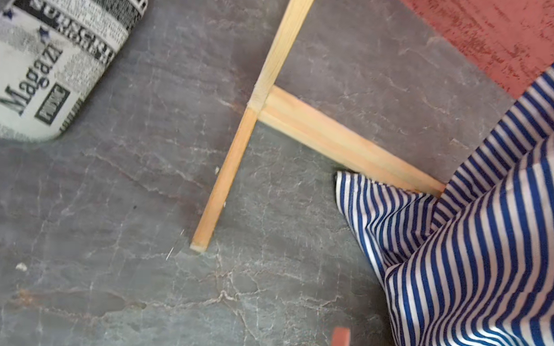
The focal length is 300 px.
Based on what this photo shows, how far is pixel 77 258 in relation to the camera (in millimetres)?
227

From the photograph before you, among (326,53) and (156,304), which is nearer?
(156,304)

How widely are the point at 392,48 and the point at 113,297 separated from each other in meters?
0.416

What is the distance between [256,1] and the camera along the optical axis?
361 millimetres

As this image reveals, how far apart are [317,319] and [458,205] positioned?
0.549 feet

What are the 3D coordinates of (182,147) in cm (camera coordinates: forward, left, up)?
(27.7, 7.9, 1.9)

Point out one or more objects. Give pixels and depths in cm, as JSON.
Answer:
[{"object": "print pouch", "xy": [46, 38], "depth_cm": 23.9}]

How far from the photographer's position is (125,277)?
0.231 meters

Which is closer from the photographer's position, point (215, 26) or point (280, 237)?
point (280, 237)

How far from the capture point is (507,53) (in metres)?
0.456

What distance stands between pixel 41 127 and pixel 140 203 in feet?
0.248

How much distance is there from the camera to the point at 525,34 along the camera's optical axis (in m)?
0.425

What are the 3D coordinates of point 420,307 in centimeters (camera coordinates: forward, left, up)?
(22.2, -11.8, -10.3)

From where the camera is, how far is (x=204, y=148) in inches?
11.12

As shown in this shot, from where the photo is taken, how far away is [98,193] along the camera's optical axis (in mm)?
246

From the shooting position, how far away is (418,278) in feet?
0.744

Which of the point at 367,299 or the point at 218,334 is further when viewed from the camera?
the point at 367,299

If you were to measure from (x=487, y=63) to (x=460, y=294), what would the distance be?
445 mm
